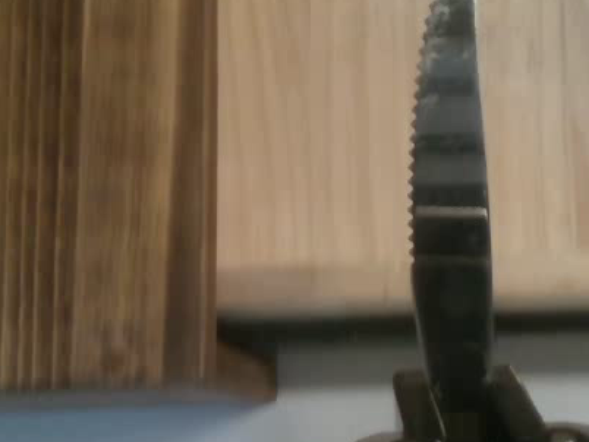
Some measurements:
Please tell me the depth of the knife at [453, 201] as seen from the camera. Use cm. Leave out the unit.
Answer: 16.2
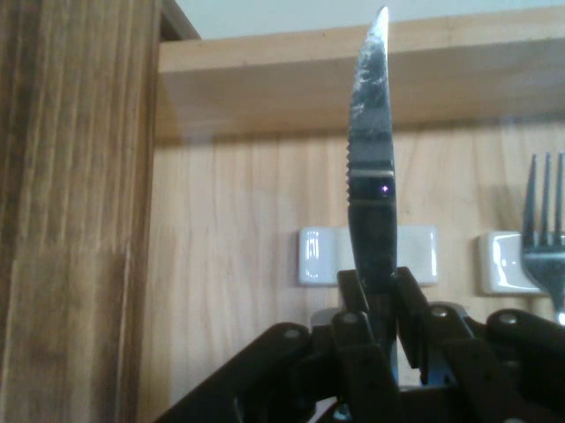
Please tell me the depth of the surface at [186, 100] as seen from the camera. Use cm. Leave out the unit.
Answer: 28.0
